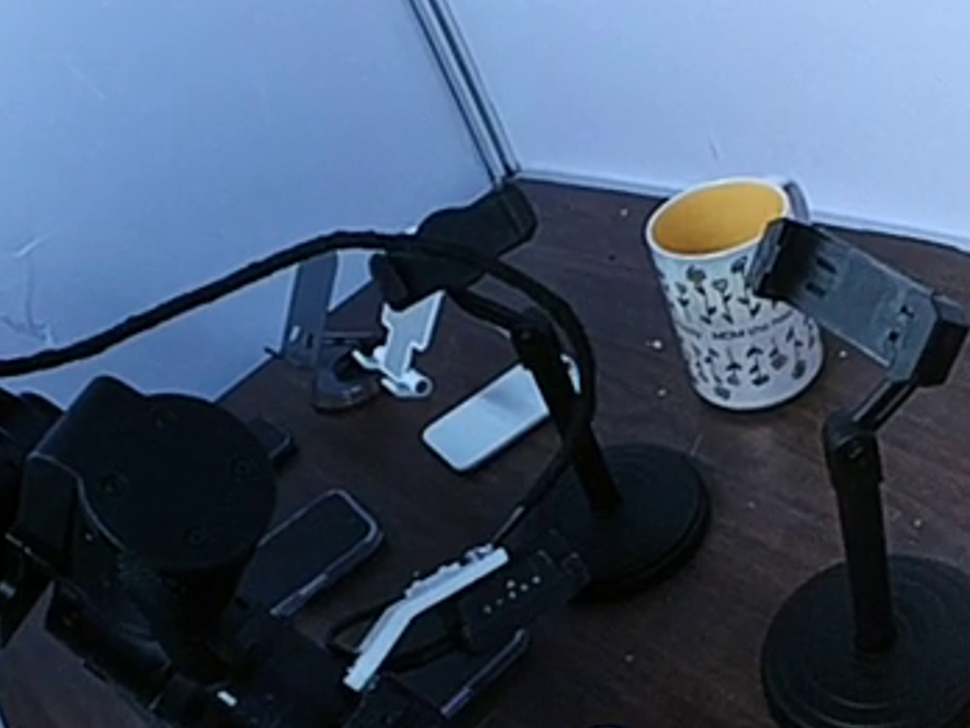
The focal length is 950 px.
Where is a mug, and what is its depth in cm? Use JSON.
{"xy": [751, 350], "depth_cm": 52.6}
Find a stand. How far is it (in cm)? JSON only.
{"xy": [882, 648], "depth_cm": 37.5}
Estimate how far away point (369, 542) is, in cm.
60.7
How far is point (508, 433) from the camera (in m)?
0.639
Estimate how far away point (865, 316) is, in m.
0.272
